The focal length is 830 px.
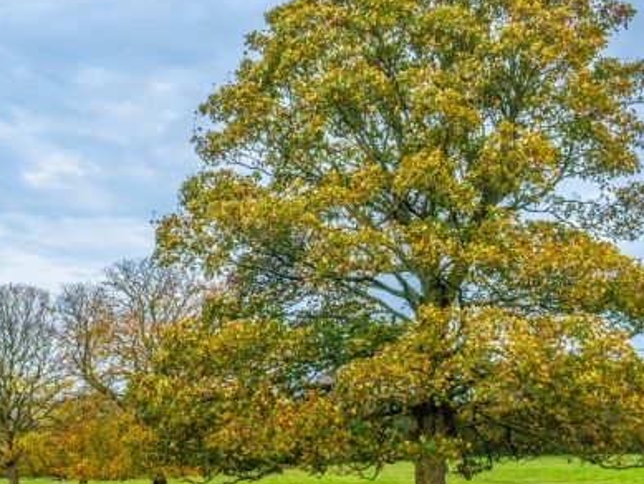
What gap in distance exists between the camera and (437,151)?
68.1 ft

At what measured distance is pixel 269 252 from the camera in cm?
2324

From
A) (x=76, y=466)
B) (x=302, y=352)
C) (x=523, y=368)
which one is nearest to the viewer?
(x=523, y=368)

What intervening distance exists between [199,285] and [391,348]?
3002cm

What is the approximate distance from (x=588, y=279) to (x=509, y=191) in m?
3.33

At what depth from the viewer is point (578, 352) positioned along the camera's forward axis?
18.7 meters

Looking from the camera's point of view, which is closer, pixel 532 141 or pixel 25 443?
pixel 532 141

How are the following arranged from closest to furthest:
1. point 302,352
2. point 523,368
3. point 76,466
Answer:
point 523,368, point 302,352, point 76,466

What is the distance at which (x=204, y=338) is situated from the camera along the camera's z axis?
72.1 feet

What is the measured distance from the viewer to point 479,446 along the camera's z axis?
76.0 feet

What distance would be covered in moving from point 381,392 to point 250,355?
4.07m

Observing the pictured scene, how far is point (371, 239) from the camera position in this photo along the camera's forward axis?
2052 cm

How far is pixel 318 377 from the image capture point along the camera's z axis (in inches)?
874

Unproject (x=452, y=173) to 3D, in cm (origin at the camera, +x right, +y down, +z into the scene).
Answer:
(342, -180, 2193)

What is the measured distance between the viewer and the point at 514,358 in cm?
1824

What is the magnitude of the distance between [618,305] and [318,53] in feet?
34.6

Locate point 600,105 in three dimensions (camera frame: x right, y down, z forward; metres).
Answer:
(7.46, -3.67, 22.63)

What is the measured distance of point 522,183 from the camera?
2269 cm

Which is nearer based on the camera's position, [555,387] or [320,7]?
[555,387]

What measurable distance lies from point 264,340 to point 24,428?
35.6 metres

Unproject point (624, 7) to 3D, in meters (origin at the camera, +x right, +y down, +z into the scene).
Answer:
(9.19, -7.11, 25.66)

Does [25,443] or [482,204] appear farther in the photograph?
[25,443]

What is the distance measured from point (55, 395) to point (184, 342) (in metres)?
32.9
